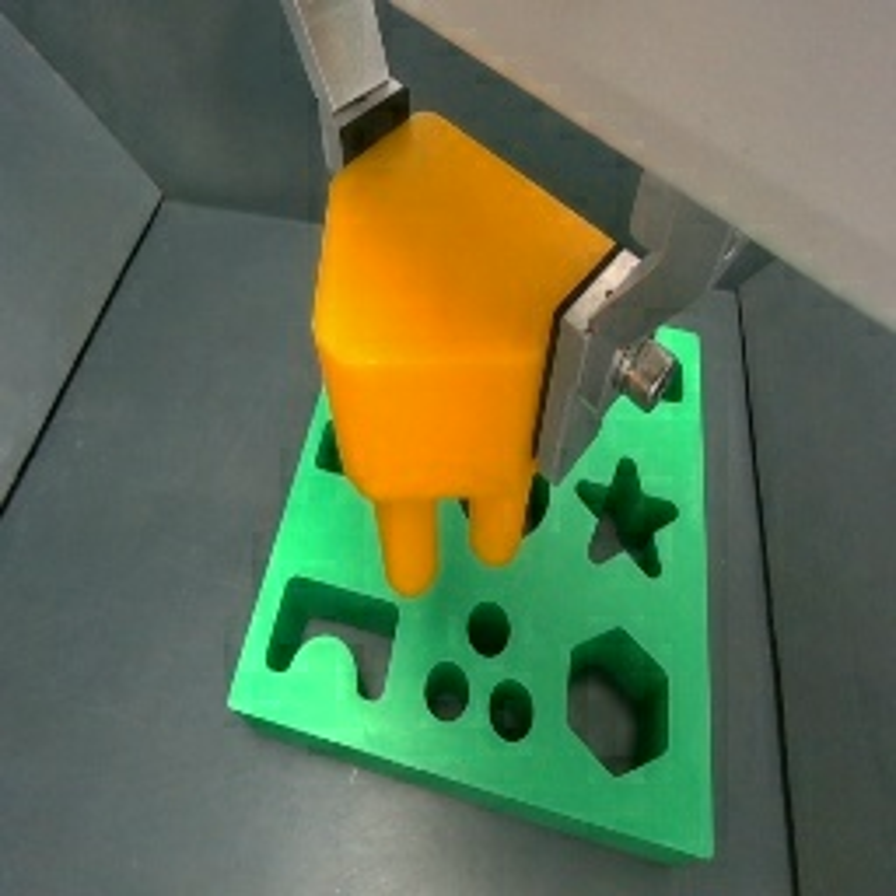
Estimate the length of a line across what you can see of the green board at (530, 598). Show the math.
Real span ≈ 23.1 cm
Edges: (261, 605), (706, 594)
Span in pixels = √((706 - 261)² + (605 - 594)²) = 445 px
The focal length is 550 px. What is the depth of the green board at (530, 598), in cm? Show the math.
Depth = focal length · real span / span in pixels = 550 · 23.1 / 445 = 28.6 cm
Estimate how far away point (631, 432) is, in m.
0.323
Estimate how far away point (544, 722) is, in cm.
25.9
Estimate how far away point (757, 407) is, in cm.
38.0
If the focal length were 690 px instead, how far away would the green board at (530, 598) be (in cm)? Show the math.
Depth = focal length · real span / span in pixels = 690 · 23.1 / 445 = 35.8 cm
